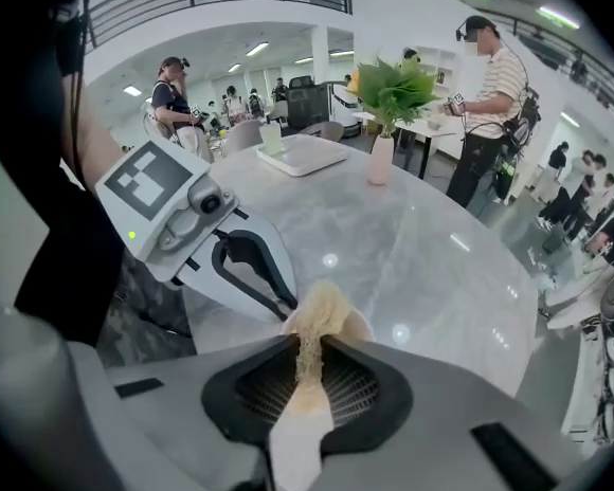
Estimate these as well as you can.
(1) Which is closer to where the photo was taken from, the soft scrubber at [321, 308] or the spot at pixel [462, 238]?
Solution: soft scrubber at [321, 308]
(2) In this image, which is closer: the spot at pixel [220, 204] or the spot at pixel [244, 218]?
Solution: spot at pixel [220, 204]
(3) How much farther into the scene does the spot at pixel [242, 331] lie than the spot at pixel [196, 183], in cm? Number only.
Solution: 10.4
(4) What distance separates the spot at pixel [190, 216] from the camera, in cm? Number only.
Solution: 11.8
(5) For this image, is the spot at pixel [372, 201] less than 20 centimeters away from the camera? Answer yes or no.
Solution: no
